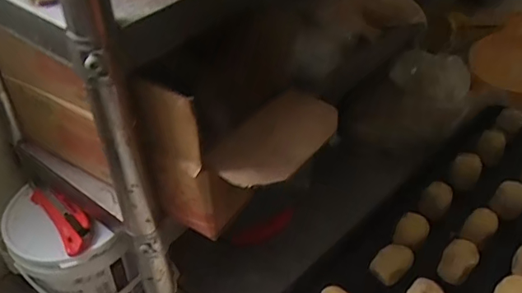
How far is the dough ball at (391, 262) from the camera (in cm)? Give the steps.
Edge pixels: (408, 247), (378, 279)
Actual size across the line of sight ≈ 5.7 cm
Apparent size = √((408 - 378)² + (279 - 247)²) = 44 px
Focal length ≈ 500 px
Depth = focal length · actual size / apparent size = 500 · 5.7 / 44 = 64.8 cm
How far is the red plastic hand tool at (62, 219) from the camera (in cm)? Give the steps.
Edge pixels: (34, 187), (79, 254)
Actual size across the line of sight ≈ 9.7 cm
Apparent size = √((79 - 34)² + (254 - 187)²) = 81 px
Depth = focal length · actual size / apparent size = 500 · 9.7 / 81 = 59.9 cm
